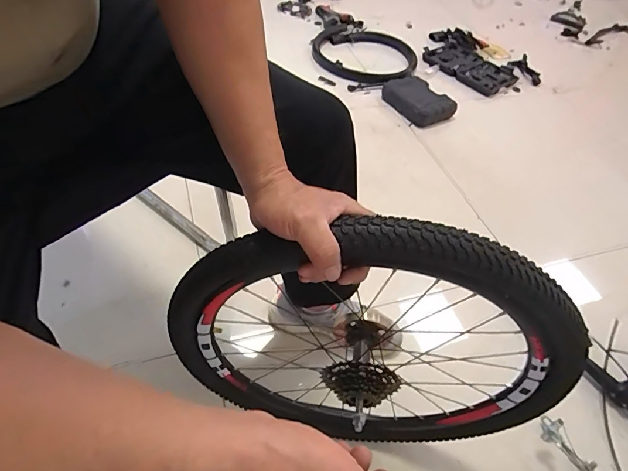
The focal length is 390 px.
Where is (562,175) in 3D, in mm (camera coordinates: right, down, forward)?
(1029, -248, 1633)

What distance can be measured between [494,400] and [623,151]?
1.617m

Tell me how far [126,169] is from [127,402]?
1.163 feet

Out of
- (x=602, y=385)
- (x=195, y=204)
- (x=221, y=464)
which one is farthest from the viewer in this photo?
(x=195, y=204)

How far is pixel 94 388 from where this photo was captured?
0.740ft

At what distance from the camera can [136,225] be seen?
1011mm

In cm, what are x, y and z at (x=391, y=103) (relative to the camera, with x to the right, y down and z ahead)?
(29.7, -50.5, 150.9)

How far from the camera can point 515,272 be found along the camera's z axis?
37.6cm

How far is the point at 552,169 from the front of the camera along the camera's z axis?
64.51 inches

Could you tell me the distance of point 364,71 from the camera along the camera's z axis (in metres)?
1.680

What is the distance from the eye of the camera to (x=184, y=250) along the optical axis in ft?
3.372

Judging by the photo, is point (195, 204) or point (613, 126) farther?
point (613, 126)

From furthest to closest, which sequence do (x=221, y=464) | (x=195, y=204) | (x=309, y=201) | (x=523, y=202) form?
(x=523, y=202), (x=195, y=204), (x=309, y=201), (x=221, y=464)

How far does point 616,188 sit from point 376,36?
1.203m

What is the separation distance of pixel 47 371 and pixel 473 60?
2.014 metres

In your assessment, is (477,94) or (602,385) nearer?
(602,385)

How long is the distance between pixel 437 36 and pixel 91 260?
6.036 ft

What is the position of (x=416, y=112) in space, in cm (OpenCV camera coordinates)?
(37.4, -44.9, 144.4)

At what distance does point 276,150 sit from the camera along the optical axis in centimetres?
39.6

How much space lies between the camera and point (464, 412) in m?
0.617

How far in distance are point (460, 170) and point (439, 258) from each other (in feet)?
4.712

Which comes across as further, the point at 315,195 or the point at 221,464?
the point at 315,195

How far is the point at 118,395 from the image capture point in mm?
227
